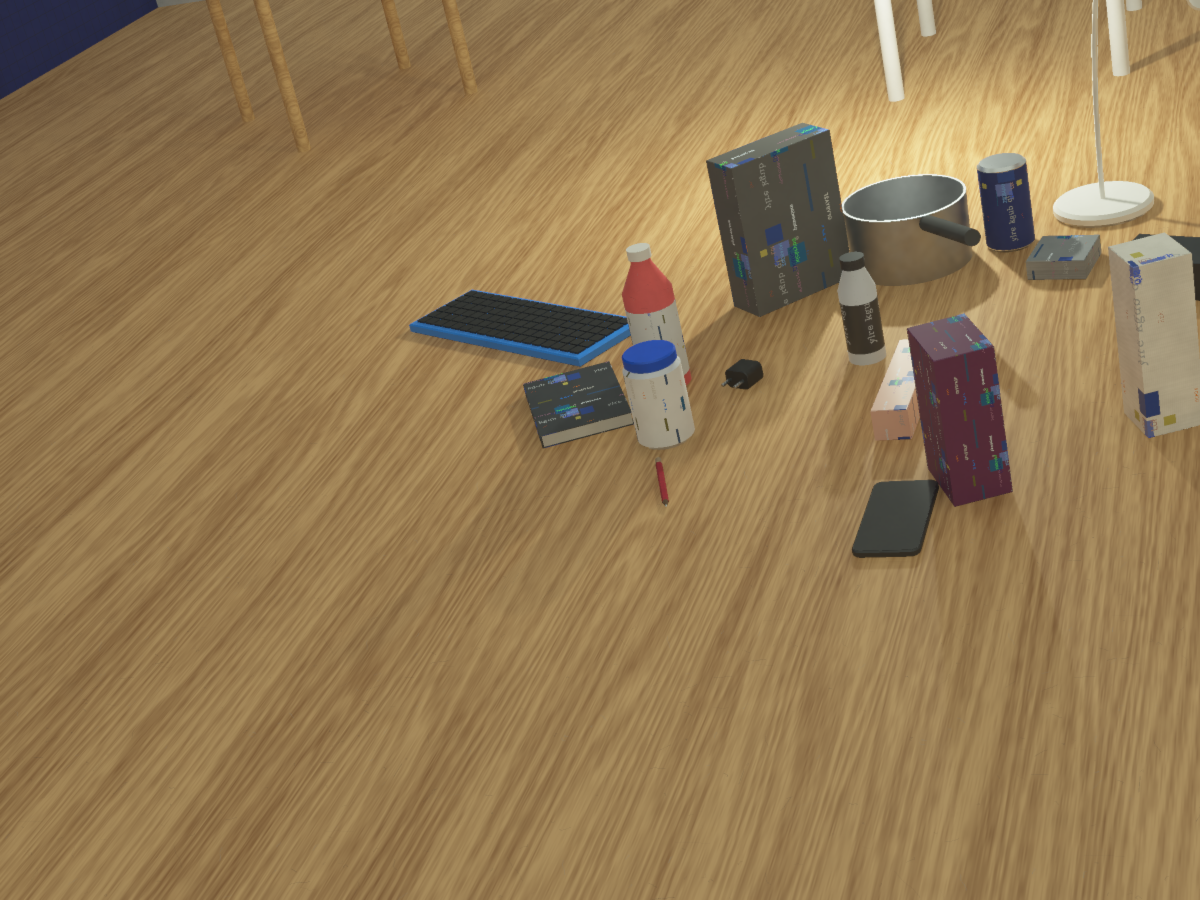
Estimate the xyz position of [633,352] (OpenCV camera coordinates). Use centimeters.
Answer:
(4.0, -11.6, 222.1)

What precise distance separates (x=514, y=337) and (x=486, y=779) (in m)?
1.005

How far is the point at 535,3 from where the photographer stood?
4521mm

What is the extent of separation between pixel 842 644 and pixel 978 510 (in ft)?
0.872

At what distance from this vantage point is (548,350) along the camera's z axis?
2.552 m

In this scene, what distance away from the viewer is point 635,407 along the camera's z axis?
7.299ft

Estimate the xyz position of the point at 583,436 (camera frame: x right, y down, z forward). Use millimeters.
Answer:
(-20, -17, 2318)

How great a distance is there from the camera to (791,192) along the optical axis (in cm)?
249.9

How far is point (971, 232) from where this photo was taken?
7.613 ft

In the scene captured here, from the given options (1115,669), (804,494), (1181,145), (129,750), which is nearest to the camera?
(1115,669)

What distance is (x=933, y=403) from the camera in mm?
1949

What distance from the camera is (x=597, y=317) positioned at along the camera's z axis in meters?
2.613

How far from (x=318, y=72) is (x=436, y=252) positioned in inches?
57.99

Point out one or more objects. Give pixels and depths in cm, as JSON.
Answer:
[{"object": "box", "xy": [896, 399], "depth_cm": 214.1}, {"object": "charger", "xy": [743, 374], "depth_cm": 233.0}]

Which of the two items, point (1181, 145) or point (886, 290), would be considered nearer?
point (886, 290)

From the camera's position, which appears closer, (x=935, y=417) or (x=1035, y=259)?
(x=935, y=417)

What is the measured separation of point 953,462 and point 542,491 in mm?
509

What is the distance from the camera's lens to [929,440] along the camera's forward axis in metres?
2.015
